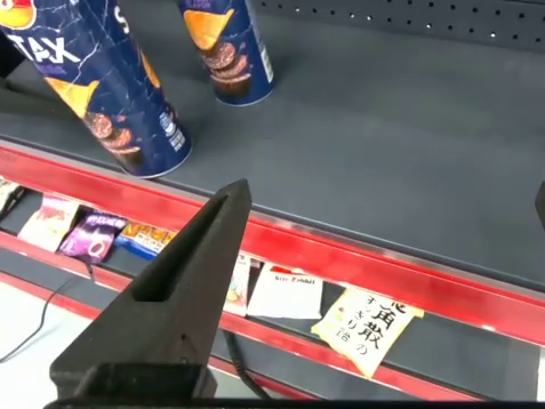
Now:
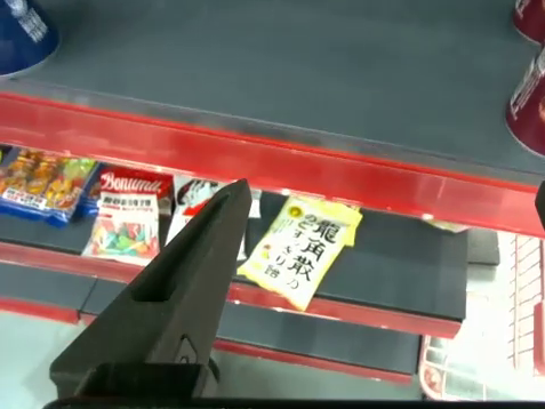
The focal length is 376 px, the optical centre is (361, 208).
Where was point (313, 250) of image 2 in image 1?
[383, 318]
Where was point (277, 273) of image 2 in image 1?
[347, 337]
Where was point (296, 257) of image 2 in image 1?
[367, 323]
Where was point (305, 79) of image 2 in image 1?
[389, 193]
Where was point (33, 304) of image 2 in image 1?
hidden
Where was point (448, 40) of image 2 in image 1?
[523, 157]
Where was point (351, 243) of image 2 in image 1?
[420, 315]
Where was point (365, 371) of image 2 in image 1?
out of view
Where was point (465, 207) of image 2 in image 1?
[531, 326]
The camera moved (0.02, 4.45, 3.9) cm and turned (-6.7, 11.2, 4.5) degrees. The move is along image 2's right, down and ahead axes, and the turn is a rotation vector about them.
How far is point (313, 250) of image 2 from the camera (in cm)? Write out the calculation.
In image 1: (383, 318)
Lens distortion: small
With the camera's turn undone = (383, 318) rotated by (6.7, -11.2, -4.5) degrees = (316, 273)
Parallax in y = 273 - 250 = 23 px
Pixels from centre = 273 - 208 = 65 px
Depth = (focal length · move down - pixels from centre · move ahead) / parallax = (376 · 4.45 - 65 · 3.9) / 23 = (1673.2 - 253.5) / 23 = 1419.7 / 23 = 61.7 cm
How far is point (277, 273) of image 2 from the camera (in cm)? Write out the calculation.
In image 1: (347, 337)
Lens distortion: small
With the camera's turn undone = (347, 337) rotated by (6.7, -11.2, -4.5) degrees = (282, 295)
Parallax in y = 295 - 273 = 22 px
Pixels from centre = 295 - 208 = 87 px
Depth = (focal length · move down - pixels from centre · move ahead) / parallax = (376 · 4.45 - 87 · 3.9) / 22 = (1673.2 - 339.3) / 22 = 1333.9 / 22 = 60.6 cm
